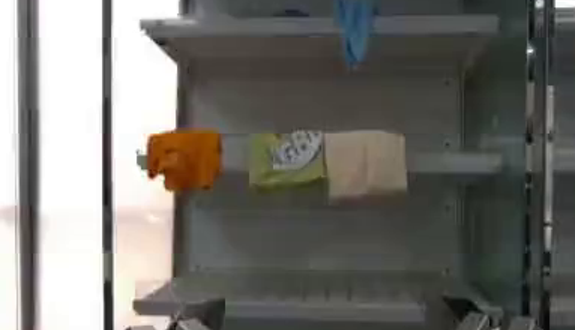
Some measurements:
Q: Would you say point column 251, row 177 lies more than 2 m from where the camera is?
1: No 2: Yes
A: 1
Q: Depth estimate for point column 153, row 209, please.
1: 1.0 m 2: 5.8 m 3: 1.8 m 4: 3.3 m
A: 3
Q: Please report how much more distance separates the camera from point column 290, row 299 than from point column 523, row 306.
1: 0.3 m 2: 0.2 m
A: 2
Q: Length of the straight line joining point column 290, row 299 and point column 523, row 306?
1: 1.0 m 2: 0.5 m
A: 2
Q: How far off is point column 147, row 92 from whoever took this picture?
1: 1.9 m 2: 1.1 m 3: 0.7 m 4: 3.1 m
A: 1
